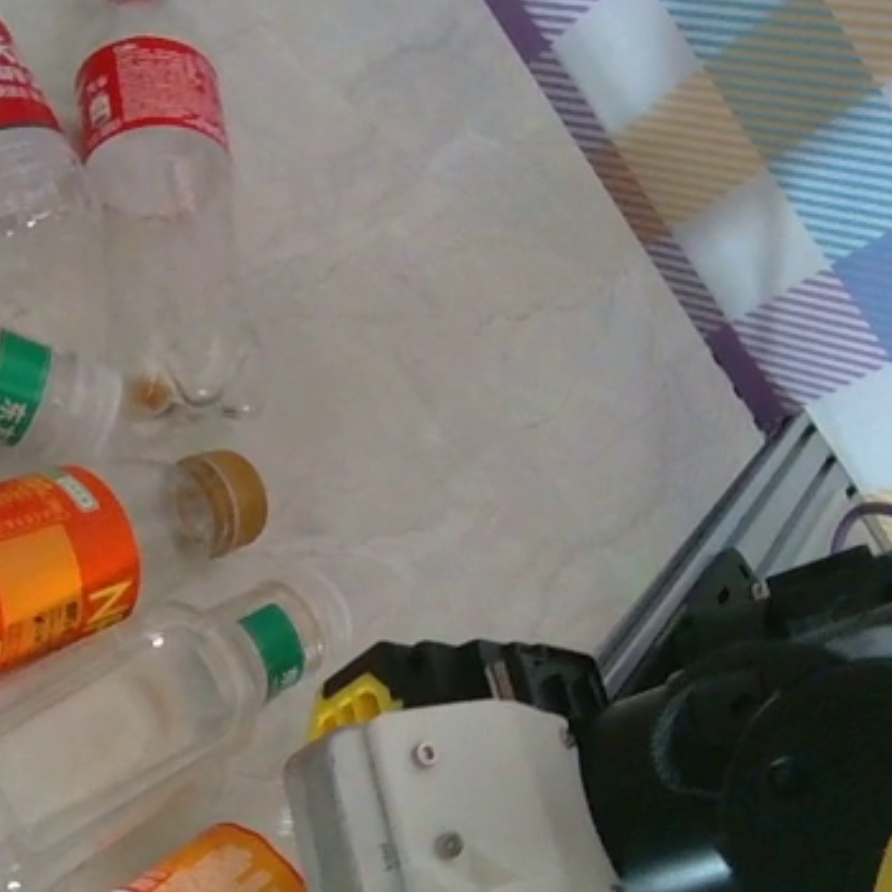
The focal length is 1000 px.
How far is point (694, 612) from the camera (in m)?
0.578
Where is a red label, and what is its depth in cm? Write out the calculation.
Location: (136, 82)
Opposite edges: (77, 99), (217, 88)
Size in the image = sqrt((217 - 77)**2 + (99 - 88)**2) = 140 px
Physical size ~ 5.8 cm
Distance from the camera = focal length * physical size / size in the image = 1000 * 5.8 / 140 = 41.4 cm
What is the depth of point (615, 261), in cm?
70.1
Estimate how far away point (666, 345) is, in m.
0.702
